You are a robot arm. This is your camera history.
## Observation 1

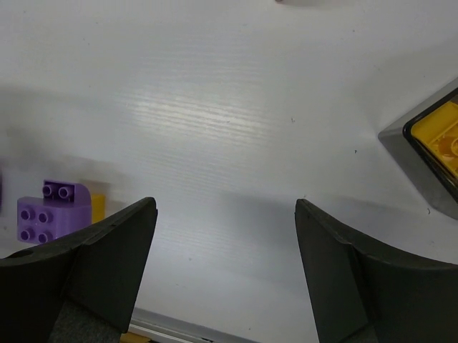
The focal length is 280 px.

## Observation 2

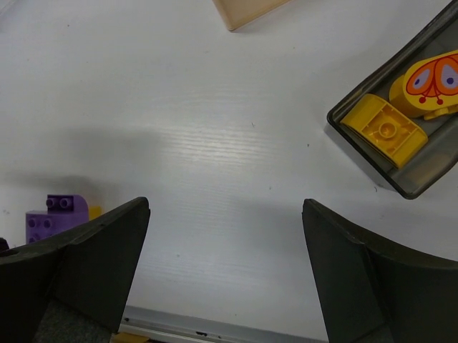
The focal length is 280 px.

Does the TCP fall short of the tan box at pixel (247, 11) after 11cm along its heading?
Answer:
Yes
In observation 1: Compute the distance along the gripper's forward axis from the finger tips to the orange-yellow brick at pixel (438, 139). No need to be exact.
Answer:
5cm
